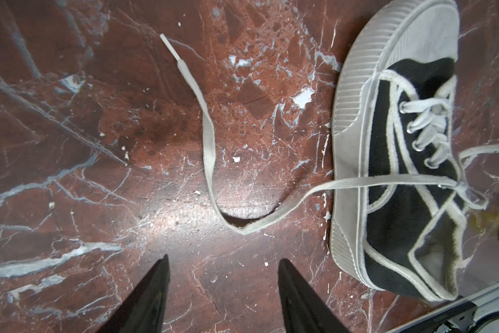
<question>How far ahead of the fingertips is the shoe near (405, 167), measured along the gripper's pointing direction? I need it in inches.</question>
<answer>2.7 in</answer>
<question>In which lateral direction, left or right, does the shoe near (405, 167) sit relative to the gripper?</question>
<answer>Right</answer>
